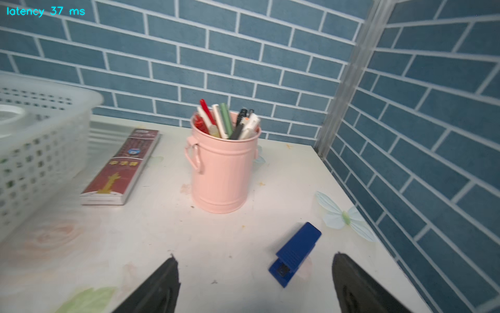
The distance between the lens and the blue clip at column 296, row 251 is 20.9cm.
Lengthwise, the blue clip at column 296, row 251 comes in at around 8.3cm.
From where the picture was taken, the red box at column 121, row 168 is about 27.6cm away.
